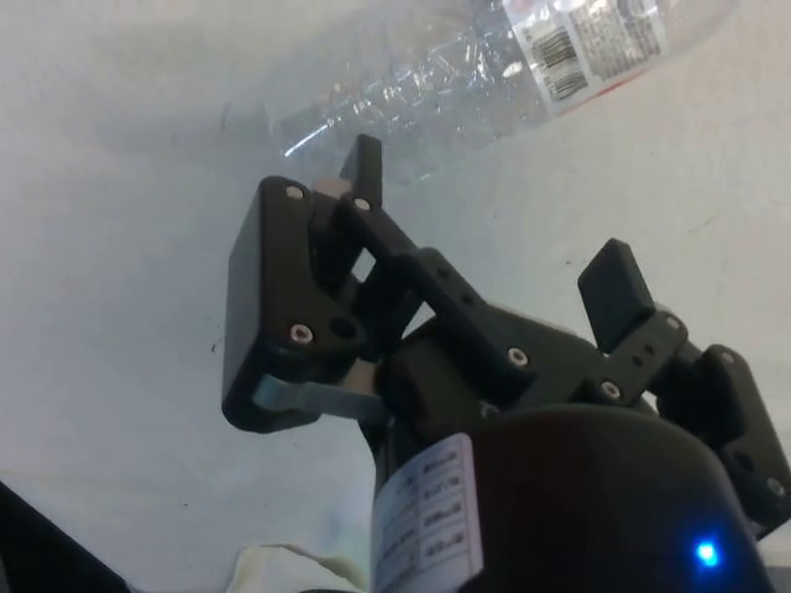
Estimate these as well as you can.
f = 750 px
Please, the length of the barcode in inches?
1 in
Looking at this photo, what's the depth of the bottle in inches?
11 in
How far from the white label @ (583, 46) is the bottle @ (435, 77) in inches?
2 in
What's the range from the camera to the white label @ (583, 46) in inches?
11 in
